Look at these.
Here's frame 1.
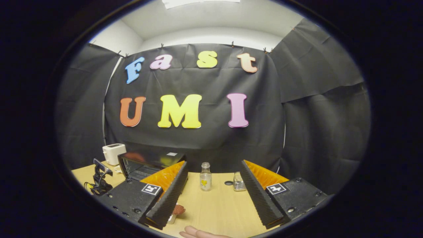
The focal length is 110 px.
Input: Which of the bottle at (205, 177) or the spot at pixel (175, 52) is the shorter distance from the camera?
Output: The bottle at (205, 177).
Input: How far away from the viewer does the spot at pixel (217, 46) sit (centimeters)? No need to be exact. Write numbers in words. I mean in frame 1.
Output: Eighty-eight centimetres.
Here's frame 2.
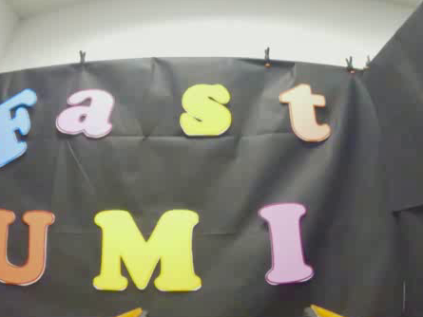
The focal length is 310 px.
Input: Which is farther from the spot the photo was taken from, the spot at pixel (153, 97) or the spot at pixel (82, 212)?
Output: The spot at pixel (153, 97).
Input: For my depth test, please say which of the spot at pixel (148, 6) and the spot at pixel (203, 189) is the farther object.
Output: The spot at pixel (148, 6).
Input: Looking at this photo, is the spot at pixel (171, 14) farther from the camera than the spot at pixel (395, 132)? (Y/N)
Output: Y.
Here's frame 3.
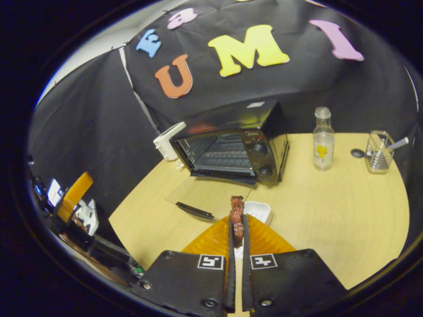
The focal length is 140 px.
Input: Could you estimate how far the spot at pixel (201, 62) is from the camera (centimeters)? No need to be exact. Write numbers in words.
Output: Sixty-one centimetres.
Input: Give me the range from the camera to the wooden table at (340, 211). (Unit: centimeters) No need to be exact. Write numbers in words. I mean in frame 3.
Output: Nineteen centimetres.
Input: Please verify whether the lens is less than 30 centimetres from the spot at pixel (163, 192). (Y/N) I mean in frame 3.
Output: N.
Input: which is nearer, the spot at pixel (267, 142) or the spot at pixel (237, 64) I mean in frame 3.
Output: The spot at pixel (267, 142).
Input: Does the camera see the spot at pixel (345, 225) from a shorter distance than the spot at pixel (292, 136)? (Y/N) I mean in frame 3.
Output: Y.
